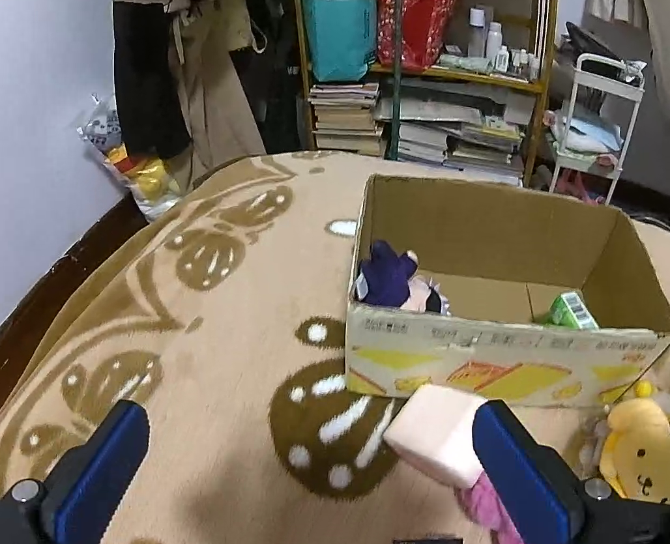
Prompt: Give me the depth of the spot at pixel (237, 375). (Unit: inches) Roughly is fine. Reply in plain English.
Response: Relative to the camera, the spot at pixel (237, 375) sits at a depth of 13 in.

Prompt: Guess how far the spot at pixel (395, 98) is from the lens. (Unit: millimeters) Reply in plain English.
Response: From where the picture was taken, the spot at pixel (395, 98) is about 958 mm away.

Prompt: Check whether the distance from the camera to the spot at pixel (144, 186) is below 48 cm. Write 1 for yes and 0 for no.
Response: 0

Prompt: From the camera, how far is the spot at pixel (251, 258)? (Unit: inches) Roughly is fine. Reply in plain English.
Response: The distance between the lens and the spot at pixel (251, 258) is 17 in.

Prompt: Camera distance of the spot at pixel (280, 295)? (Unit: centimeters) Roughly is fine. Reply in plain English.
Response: The spot at pixel (280, 295) has a depth from the camera of 39 cm.

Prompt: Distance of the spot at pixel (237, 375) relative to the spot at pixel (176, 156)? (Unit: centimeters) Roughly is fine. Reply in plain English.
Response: The distance from the spot at pixel (176, 156) to the spot at pixel (237, 375) is 94 cm.

